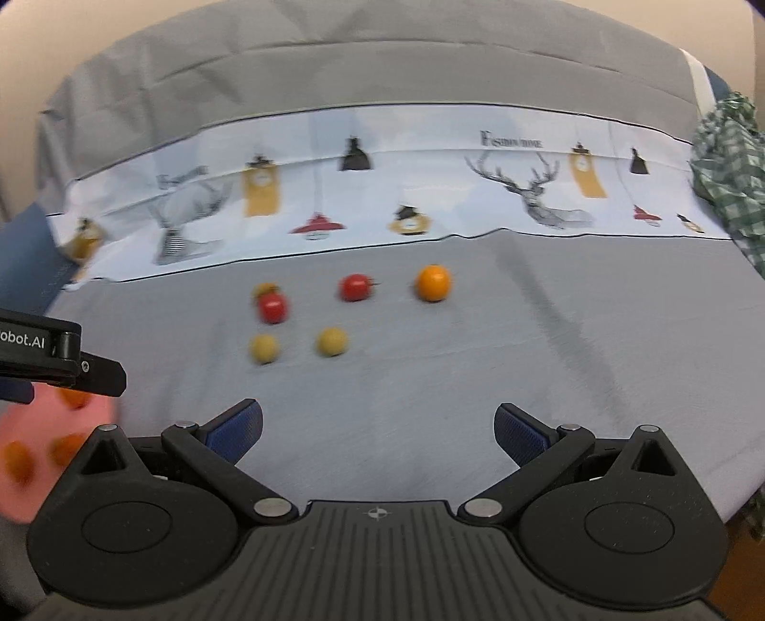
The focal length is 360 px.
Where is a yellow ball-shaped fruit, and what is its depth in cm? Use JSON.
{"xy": [333, 339], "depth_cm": 32.4}
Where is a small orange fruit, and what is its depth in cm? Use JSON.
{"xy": [434, 281], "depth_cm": 36.7}
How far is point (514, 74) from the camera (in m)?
0.52
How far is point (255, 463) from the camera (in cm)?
24.1
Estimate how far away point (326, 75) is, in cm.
49.2
